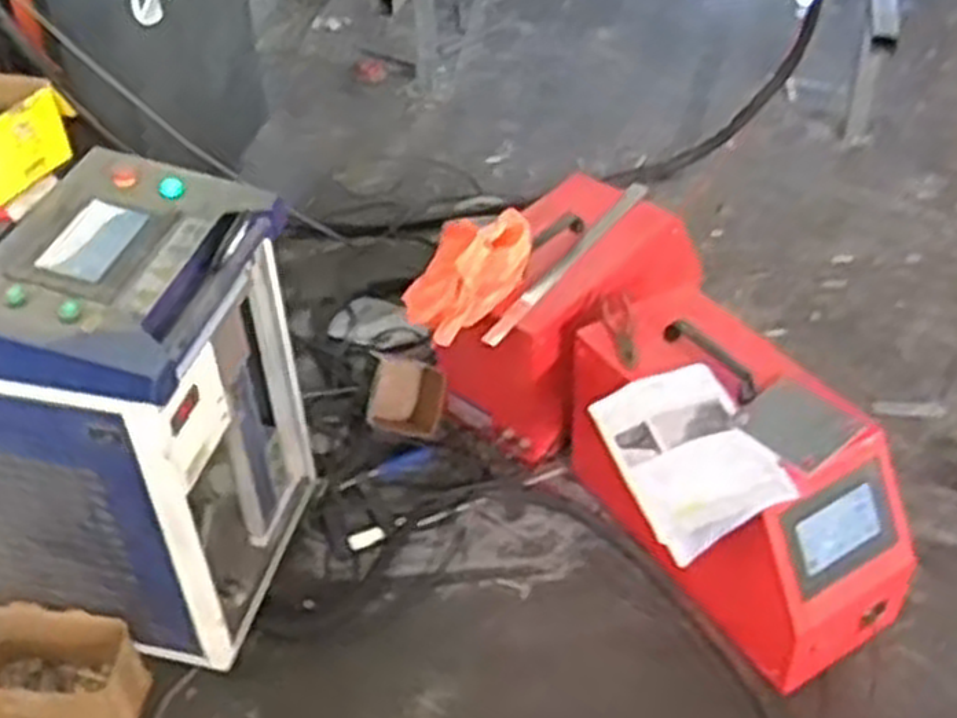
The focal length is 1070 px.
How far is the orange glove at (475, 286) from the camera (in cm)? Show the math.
Opposite edges: (515, 209), (435, 346)
Real size ≈ 27.6 cm
Size in pixels = √((515 − 435)² + (346 − 209)²) = 159 px
Distance from the camera = focal length × real size / size in pixels = 1070 × 27.6 / 159 = 185.7 cm
